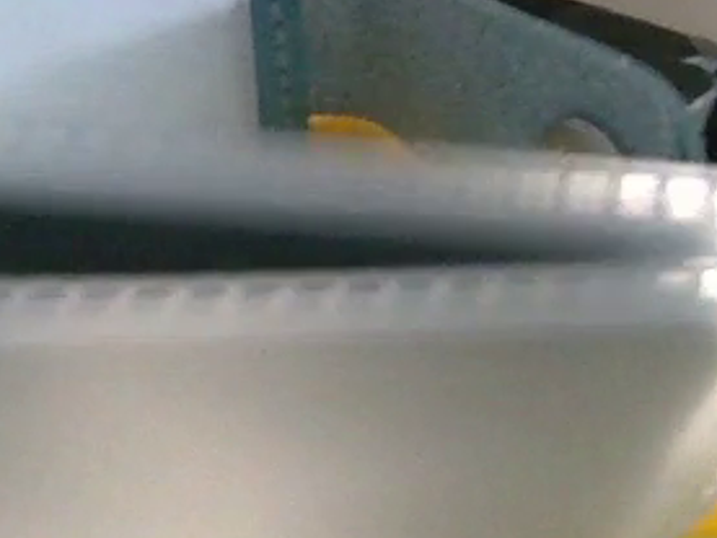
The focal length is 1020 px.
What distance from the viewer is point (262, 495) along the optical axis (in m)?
0.068

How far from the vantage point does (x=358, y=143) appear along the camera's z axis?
122 mm

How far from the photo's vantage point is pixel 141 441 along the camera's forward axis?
6.0 cm

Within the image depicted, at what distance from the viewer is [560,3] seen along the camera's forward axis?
0.498 ft

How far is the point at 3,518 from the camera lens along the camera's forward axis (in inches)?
2.40

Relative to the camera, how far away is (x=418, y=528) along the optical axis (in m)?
0.076

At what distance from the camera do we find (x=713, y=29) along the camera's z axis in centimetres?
17.0

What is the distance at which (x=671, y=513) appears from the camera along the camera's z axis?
0.272 ft

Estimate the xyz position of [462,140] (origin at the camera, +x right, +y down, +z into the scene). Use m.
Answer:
(0.012, -0.015, 0.123)

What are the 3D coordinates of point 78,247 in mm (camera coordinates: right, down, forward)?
(-17, -1, 60)

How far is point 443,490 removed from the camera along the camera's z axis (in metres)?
0.074
